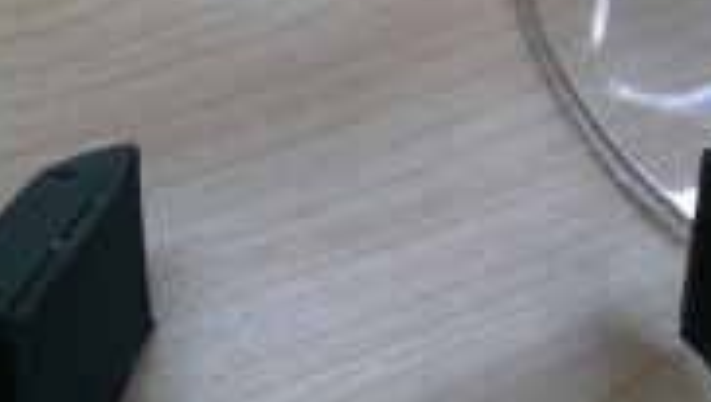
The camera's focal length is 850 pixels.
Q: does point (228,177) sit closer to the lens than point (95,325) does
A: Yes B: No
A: B
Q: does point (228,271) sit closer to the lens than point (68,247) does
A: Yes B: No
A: B
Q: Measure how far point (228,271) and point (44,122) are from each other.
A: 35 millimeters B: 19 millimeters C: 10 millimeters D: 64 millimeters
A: A
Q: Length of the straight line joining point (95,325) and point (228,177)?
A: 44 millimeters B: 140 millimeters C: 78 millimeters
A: A
